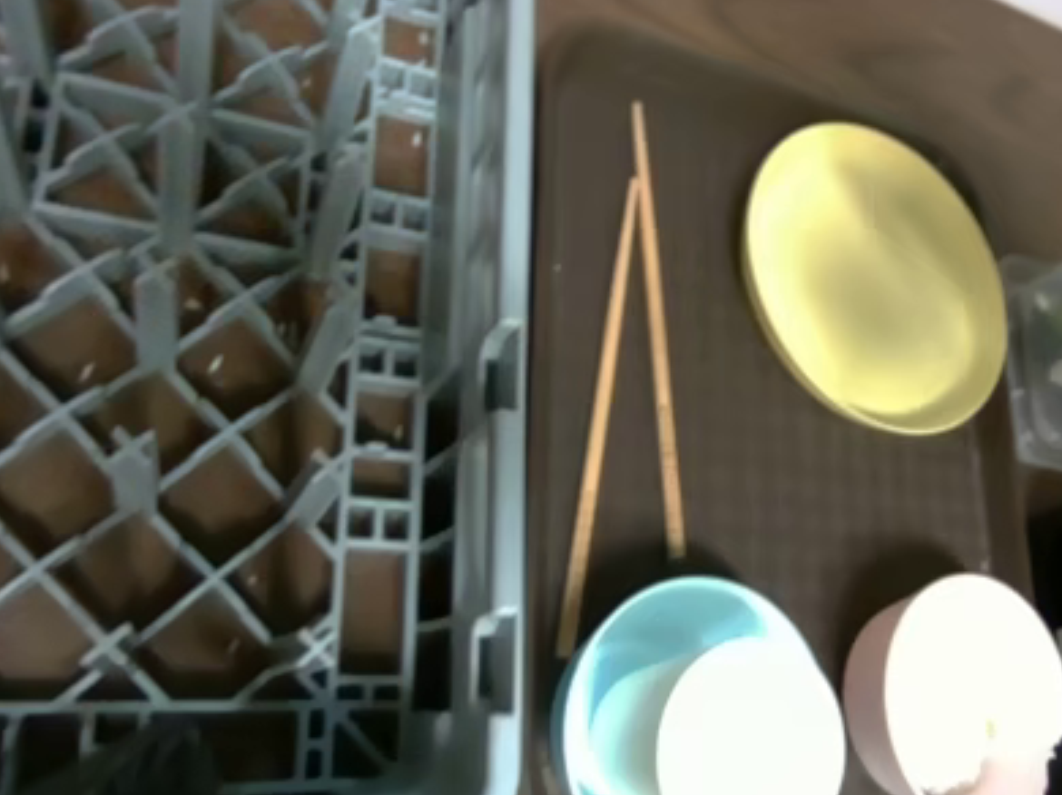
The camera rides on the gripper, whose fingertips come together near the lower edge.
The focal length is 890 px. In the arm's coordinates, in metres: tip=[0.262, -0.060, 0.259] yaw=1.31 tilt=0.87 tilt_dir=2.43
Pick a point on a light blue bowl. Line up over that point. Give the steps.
Light blue bowl: at (684, 616)
Where the gripper would land: (290, 740)
Error right in the picture ≈ 0.141 m
Error up in the picture ≈ 0.049 m
Picture right, in the arm's axes = (cos(yaw), sin(yaw)) = (cos(1.31), sin(1.31)) = (0.258, 0.966)
Picture up, in the arm's axes = (-sin(yaw), cos(yaw)) = (-0.966, 0.258)
Move = error right · picture right + error up · picture up = 0.141 · (0.258, 0.966) + 0.049 · (-0.966, 0.258) = (-0.011, 0.149) m
Goal = tip + move = (0.262, -0.060) + (-0.011, 0.149) = (0.251, 0.089) m
Distance to move = √((-0.011)² + 0.149²) = 0.149 m
Already lined up (within 0.02 m)? 0.149 ≥ 0.02, so no
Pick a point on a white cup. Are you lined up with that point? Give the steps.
White cup: at (714, 725)
Where the gripper would land: (290, 740)
Error right in the picture ≈ 0.130 m
Error up in the picture ≈ 0.007 m
Picture right, in the arm's axes = (cos(yaw), sin(yaw)) = (cos(1.31), sin(1.31)) = (0.258, 0.966)
Picture up, in the arm's axes = (-sin(yaw), cos(yaw)) = (-0.966, 0.258)
Move = error right · picture right + error up · picture up = 0.130 · (0.258, 0.966) + 0.007 · (-0.966, 0.258) = (0.027, 0.127) m
Goal = tip + move = (0.262, -0.060) + (0.027, 0.127) = (0.289, 0.067) m
Distance to move = √(0.027² + 0.127²) = 0.130 m
Lined up (within 0.02 m)? 0.130 ≥ 0.02, so no
